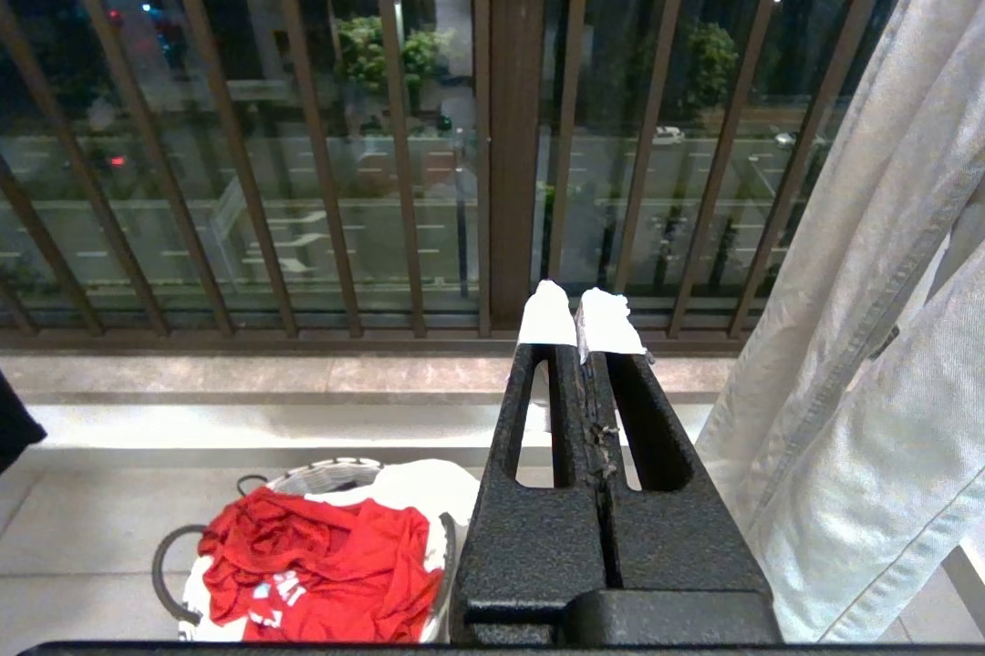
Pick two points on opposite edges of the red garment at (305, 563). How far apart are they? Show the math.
Physical size ≈ 29.1 cm
Endpoints: (212, 563), (422, 565)
Apparent size = √((422 - 212)² + (565 - 563)²) = 210 px
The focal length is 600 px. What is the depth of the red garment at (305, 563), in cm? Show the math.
Depth = focal length × physical size / apparent size = 600 × 29.1 / 210 = 83.1 cm
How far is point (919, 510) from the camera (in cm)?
39.2
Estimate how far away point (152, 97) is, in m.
0.875
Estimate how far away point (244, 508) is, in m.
0.846
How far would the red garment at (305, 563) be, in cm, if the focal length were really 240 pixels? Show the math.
Depth = focal length × physical size / apparent size = 240 × 29.1 / 210 = 33.3 cm
